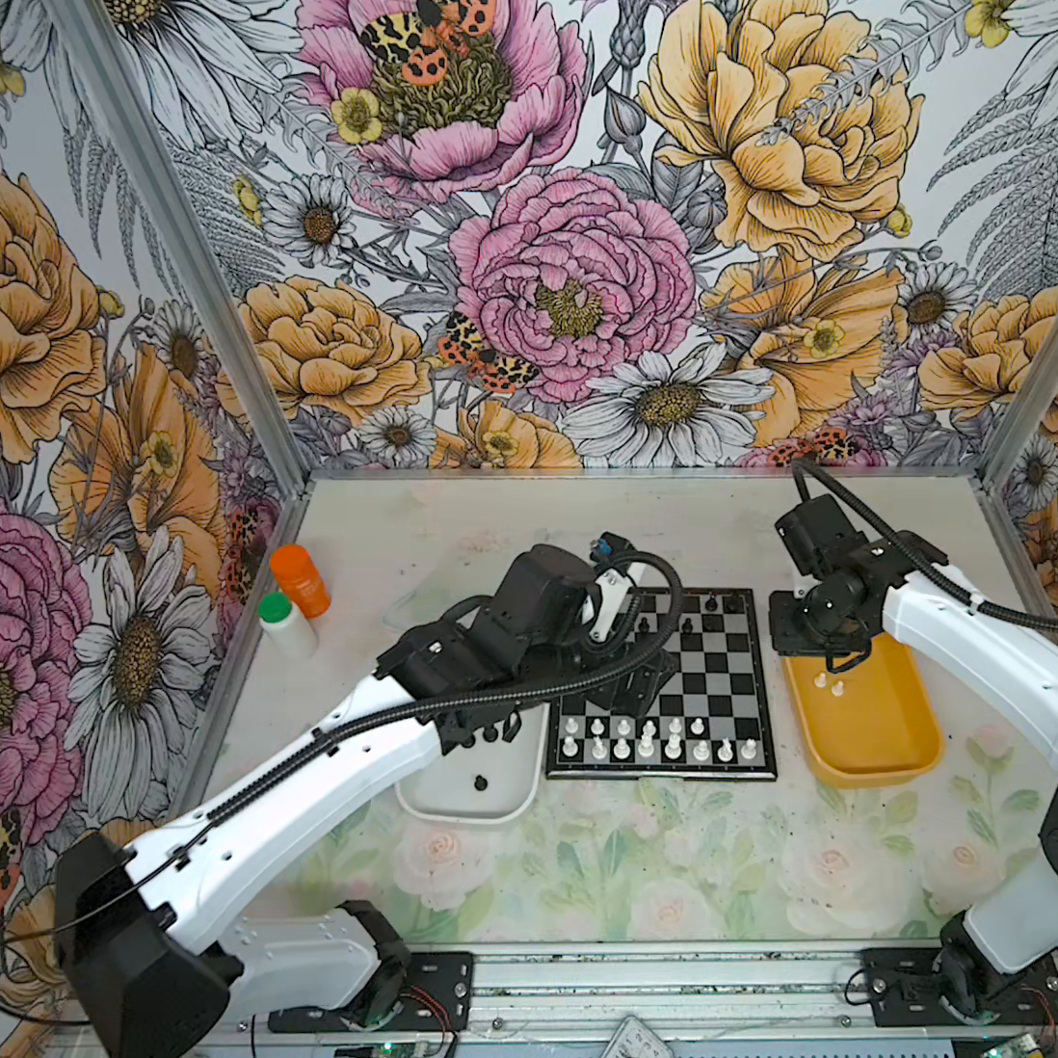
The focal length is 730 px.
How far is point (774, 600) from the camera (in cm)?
79.3
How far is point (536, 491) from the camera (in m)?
1.240
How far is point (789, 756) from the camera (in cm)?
92.1
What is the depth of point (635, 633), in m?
1.023
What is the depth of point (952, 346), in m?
1.110
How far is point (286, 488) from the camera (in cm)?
126.8
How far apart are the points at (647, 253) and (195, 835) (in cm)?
85.1
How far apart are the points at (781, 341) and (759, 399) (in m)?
0.108
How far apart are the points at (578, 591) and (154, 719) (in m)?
0.662
